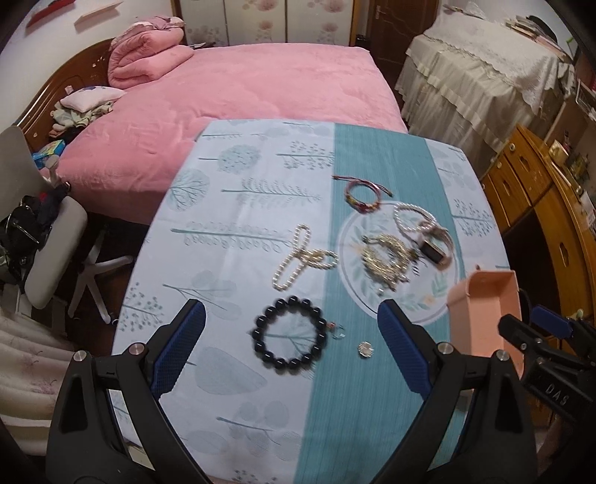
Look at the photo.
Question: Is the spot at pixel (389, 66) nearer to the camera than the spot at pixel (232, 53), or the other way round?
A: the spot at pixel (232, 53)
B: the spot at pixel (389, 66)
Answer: A: the spot at pixel (232, 53)

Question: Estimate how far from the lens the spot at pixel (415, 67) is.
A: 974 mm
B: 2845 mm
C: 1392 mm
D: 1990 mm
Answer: C: 1392 mm

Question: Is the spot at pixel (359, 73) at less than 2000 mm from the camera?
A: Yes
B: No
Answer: A: Yes

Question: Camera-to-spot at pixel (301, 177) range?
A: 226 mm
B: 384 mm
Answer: B: 384 mm

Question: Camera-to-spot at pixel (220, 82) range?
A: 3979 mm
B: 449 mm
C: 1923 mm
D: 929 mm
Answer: D: 929 mm

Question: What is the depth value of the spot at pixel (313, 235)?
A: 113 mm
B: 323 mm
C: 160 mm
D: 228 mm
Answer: B: 323 mm

